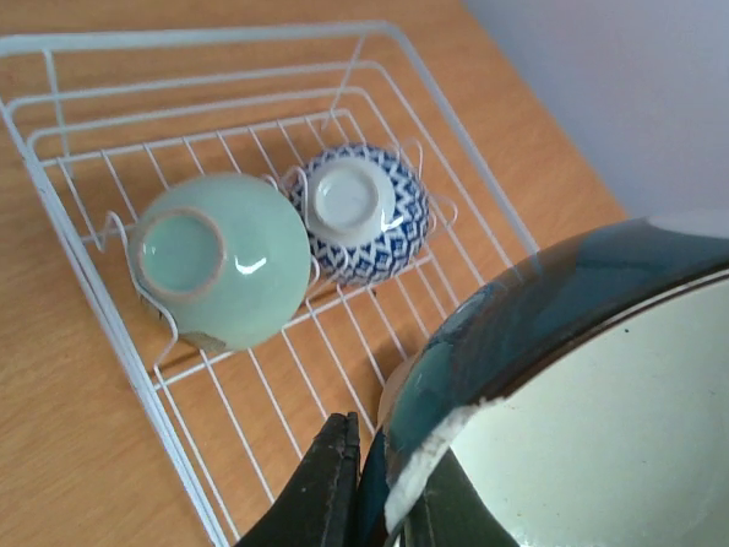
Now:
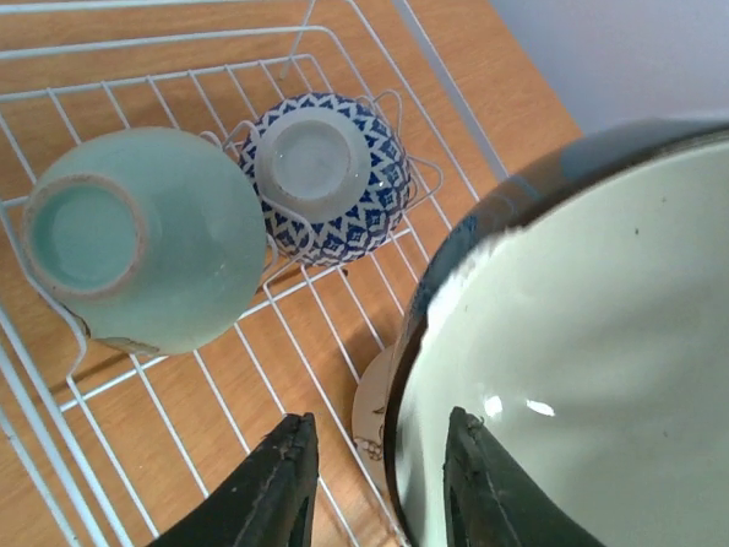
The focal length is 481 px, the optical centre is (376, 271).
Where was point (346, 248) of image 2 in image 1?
[374, 269]
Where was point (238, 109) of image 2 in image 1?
[287, 156]
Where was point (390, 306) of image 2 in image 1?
[412, 323]
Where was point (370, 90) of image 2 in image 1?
[396, 138]
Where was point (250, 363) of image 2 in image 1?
[294, 365]
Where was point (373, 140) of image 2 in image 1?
[397, 181]
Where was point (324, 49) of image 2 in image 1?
[358, 106]
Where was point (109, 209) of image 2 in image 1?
[199, 233]
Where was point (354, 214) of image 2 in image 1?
[381, 241]
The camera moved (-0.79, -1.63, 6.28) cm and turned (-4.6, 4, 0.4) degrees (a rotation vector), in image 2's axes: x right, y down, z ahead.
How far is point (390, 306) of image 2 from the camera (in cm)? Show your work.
Match in image 1: (412, 323)
Lens distortion: small
Without the rotation = (412, 323) rotated by (4.6, -4, -0.4) degrees = (378, 284)
Parallax in y = 284 - 306 = -22 px
Pixels from centre = 284 - 271 = 13 px
Depth = (focal length * move down - pixels from centre * move ahead) / parallax = (481 * (-1.63) - 13 * 6.28) / (-22) = (-784.03 - 81.64) / (-22) = -865.67 / (-22) = 39.3 cm
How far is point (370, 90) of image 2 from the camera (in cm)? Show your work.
Match in image 1: (396, 138)
Lens distortion: small
Without the rotation = (396, 138) rotated by (4.6, -4, -0.4) degrees = (361, 95)
Parallax in x = 361 - 370 = -9 px, too small to triangulate
Estimated depth ~ 46.3 cm
